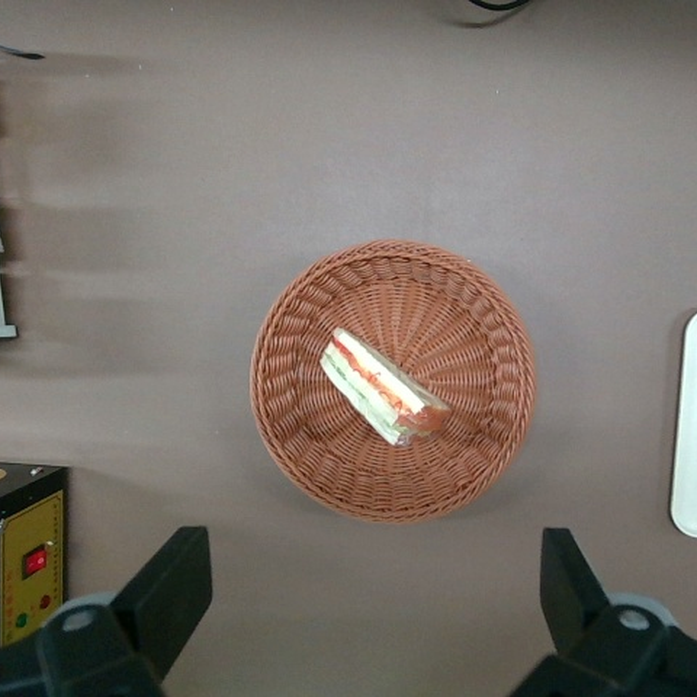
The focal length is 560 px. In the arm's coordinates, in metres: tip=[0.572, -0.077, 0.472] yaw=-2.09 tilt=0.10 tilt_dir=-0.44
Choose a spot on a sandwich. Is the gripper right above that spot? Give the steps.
Sandwich: at (384, 389)
Going straight down, the gripper lands at: (410, 387)
Error right in the picture ≈ -0.025 m
Error up in the picture ≈ -0.001 m
Picture right, in the arm's axes = (cos(yaw), sin(yaw)) = (cos(-2.09), sin(-2.09)) = (-0.496, -0.868)
Picture up, in the arm's axes = (-sin(yaw), cos(yaw)) = (0.868, -0.496)
Move = error right * picture right + error up * picture up = -0.025 * (-0.496, -0.868) + (-0.001) * (0.868, -0.496) = (0.012, 0.022) m
Target = tip + move = (0.572, -0.077) + (0.012, 0.022) = (0.584, -0.055) m
Length of the move = sqrt(0.012^2 + 0.022^2) = 0.025 m
Lined up (within 0.02 m)? 0.025 >= 0.02, so no
